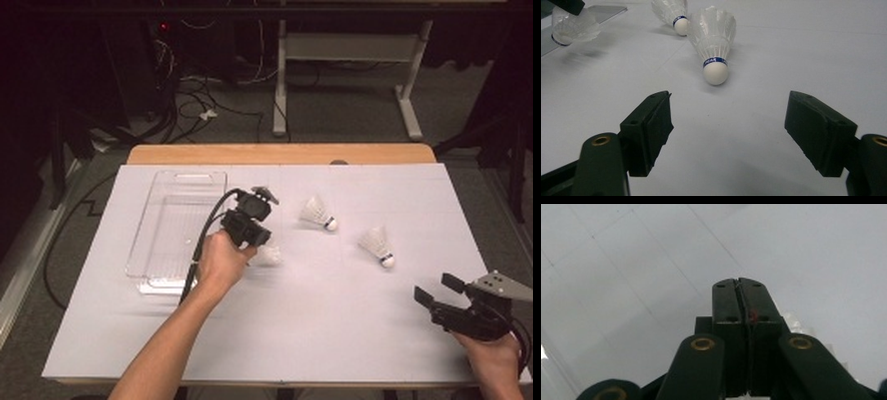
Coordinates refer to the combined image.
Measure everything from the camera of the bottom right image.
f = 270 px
The distance from the camera to the surface at <658, 217> is 18.0 centimetres.
Relative to the camera, the surface at <652, 214> sits at a depth of 18.0 centimetres.
The surface at <865, 248> is farther from the camera than the surface at <731, 315> by 8.5 centimetres.
Relative to the camera, the surface at <678, 390> sits at a depth of 6.0 centimetres.
In camera coordinates, the surface at <862, 399> has a depth of 5.7 centimetres.
